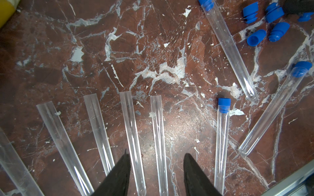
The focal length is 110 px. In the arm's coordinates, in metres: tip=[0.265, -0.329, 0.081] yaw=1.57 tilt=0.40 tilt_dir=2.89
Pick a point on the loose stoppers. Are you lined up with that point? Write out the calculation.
Loose stoppers: pixel (257, 37)
Where the gripper would land: (151, 130)
Error right in the picture ≈ 0.143 m
Error up in the picture ≈ 0.122 m
Picture right, in the arm's axes = (cos(yaw), sin(yaw)) = (cos(1.57), sin(1.57)) = (0.001, 1.000)
Picture up, in the arm's axes = (-sin(yaw), cos(yaw)) = (-1.000, 0.001)
Move = error right × picture right + error up × picture up = 0.143 × (0.001, 1.000) + 0.122 × (-1.000, 0.001) = (-0.122, 0.143) m
New position = tip + move = (0.265, -0.329) + (-0.122, 0.143) = (0.143, -0.186) m
Length of the move = √((-0.122)² + 0.143²) = 0.188 m
Lined up (within 0.02 m)? 0.188 ≥ 0.02, so no
